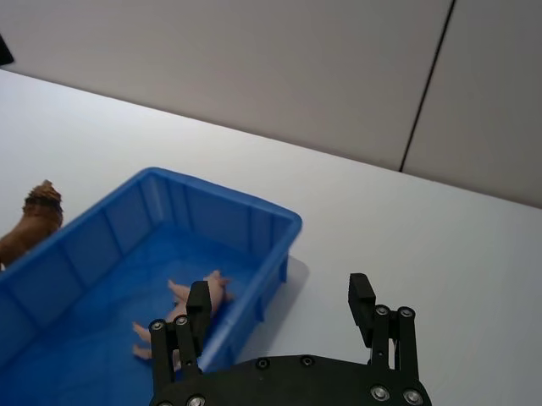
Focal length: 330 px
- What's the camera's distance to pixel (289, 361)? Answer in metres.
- about 0.111 m
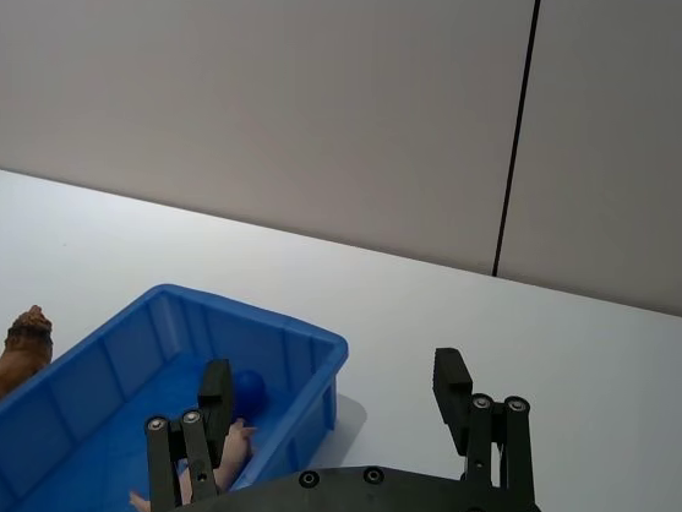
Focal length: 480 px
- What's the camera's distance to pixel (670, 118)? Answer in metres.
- about 0.391 m
